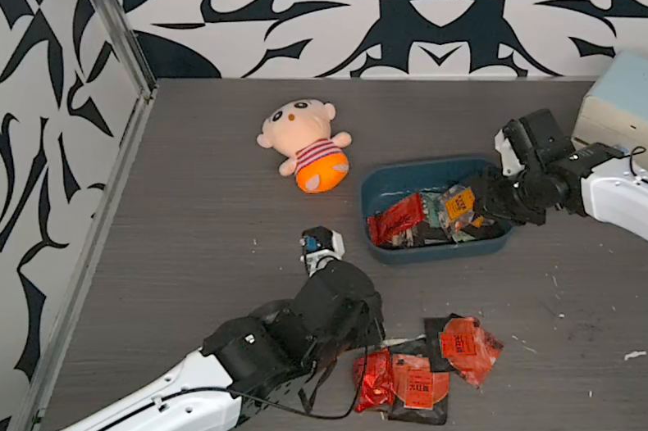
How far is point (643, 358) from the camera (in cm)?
88.5
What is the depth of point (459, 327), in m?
0.90
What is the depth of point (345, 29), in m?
1.18
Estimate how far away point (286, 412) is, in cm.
84.2
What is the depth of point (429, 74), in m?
1.25
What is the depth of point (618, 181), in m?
0.65
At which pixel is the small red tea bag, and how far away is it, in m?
(394, 226), 0.984 m
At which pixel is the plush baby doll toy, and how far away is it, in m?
(300, 129), 1.047 m
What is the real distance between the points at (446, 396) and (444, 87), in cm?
60.3
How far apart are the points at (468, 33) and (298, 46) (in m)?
0.33
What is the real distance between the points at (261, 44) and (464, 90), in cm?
40.7
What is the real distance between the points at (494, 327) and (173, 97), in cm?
76.1
